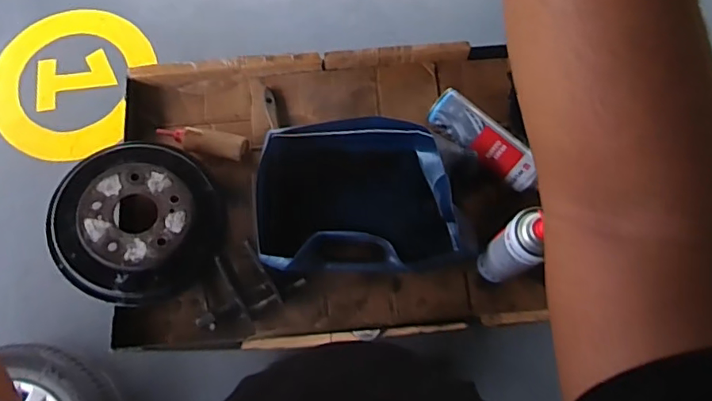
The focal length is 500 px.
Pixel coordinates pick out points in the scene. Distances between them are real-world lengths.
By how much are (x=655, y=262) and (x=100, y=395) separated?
160.6cm

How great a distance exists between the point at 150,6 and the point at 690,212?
2.164m

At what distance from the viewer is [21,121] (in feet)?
6.151

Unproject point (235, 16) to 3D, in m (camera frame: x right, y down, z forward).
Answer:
(-0.468, -0.718, 1.950)

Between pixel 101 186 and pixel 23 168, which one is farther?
pixel 23 168

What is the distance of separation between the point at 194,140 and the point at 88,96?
1.353m

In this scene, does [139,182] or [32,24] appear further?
[32,24]

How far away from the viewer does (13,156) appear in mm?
1836

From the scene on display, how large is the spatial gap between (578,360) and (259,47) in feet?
6.155

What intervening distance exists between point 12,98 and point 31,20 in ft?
1.149

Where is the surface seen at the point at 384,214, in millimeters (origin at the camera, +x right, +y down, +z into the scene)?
(48, 23, 827)

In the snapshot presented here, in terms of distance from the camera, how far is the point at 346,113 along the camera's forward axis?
2.872ft

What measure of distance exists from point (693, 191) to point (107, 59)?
2.093m

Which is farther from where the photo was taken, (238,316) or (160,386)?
(160,386)

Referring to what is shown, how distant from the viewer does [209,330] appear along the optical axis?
0.799 m

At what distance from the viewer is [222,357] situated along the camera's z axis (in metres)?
1.569

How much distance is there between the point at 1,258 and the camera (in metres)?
1.709

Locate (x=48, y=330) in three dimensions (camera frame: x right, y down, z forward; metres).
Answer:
(-0.984, 0.418, 1.603)

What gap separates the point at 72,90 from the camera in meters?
1.912

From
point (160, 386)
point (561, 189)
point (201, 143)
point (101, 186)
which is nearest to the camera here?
point (561, 189)

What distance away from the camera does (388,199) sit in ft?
2.724

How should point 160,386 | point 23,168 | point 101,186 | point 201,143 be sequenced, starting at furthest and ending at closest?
point 23,168, point 160,386, point 201,143, point 101,186

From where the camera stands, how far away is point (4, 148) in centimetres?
184.0
